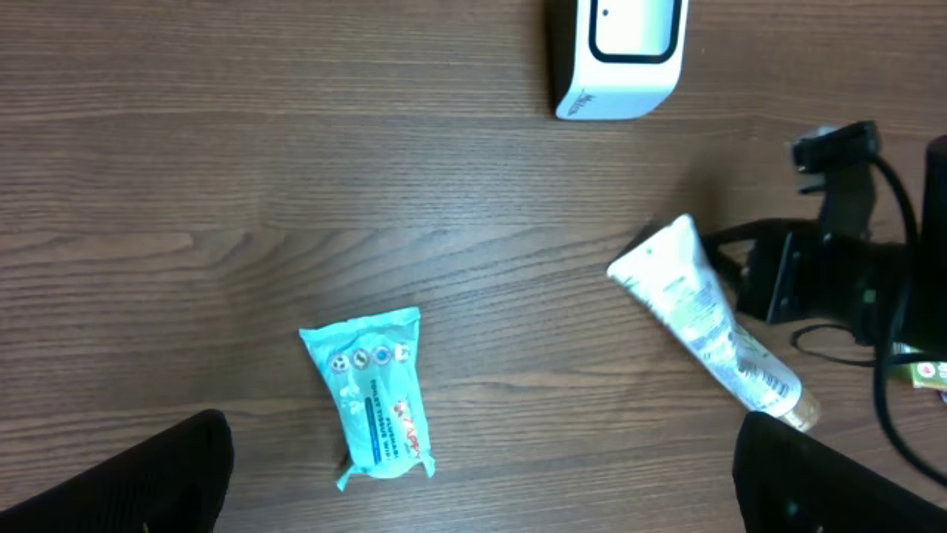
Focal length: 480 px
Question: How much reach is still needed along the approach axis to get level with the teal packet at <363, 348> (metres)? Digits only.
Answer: 0.217

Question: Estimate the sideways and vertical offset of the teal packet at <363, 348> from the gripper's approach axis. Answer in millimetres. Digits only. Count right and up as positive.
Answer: -83, -135

